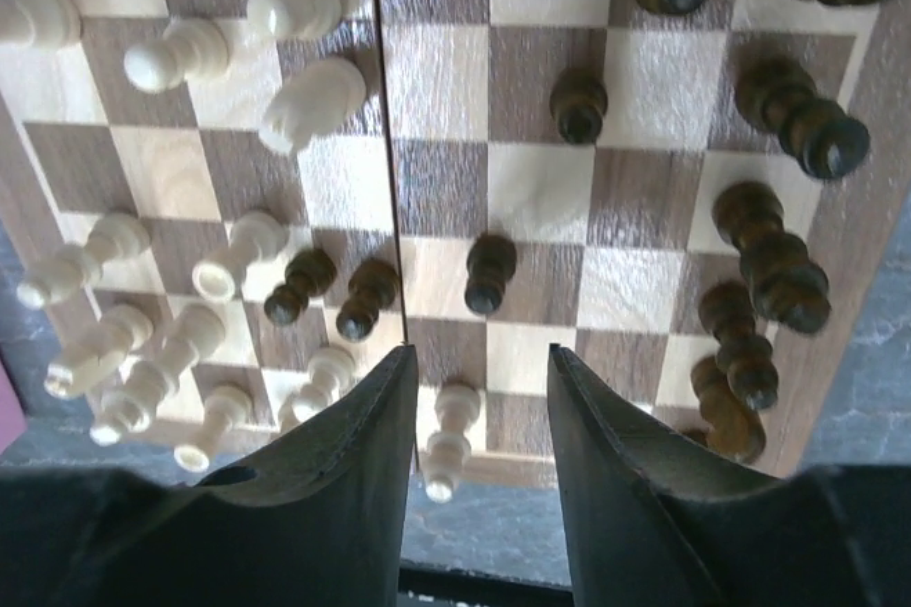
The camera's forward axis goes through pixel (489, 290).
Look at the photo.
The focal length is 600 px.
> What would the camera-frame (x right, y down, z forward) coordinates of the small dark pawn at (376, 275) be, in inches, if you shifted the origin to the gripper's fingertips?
(-1.3, -0.9, 1.6)
